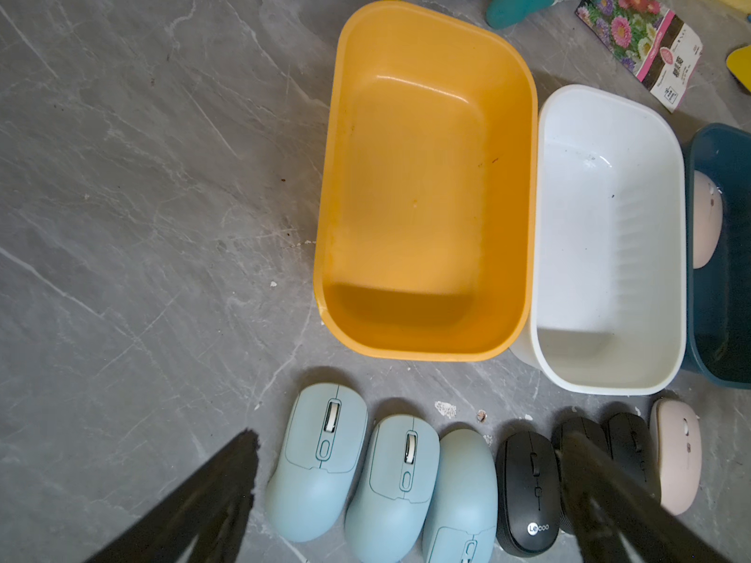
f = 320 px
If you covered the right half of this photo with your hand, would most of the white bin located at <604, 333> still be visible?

no

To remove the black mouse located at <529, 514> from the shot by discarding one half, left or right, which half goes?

right

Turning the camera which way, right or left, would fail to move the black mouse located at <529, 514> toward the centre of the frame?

left

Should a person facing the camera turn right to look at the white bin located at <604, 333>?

no

